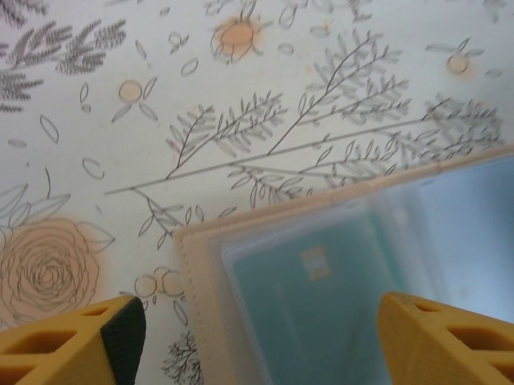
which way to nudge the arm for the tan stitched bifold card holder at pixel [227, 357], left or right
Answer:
Left
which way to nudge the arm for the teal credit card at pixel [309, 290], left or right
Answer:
Right
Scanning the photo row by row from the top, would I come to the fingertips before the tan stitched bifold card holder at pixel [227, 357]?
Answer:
Yes
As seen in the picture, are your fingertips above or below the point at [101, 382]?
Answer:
Above
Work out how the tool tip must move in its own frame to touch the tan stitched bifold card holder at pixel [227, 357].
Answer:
Left: 1 cm, down: 3 cm and forward: 1 cm
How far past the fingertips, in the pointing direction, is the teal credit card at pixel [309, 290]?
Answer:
2 cm
